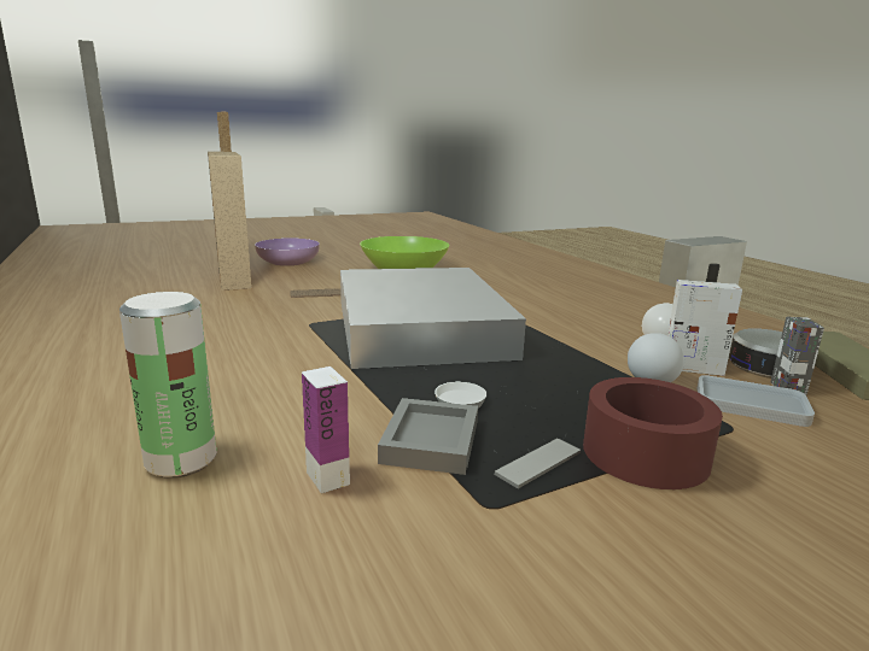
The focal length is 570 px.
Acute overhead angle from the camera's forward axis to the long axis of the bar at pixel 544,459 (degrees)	48
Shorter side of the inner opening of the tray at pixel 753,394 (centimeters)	6
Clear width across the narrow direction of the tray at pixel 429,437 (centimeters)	5
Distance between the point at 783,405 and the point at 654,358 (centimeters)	13
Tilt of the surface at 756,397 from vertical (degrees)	90
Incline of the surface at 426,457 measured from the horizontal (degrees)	89
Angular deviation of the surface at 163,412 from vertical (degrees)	0
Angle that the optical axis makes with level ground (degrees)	19
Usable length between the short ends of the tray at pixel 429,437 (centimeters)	7
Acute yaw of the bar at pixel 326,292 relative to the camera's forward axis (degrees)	75
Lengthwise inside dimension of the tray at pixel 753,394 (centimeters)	9
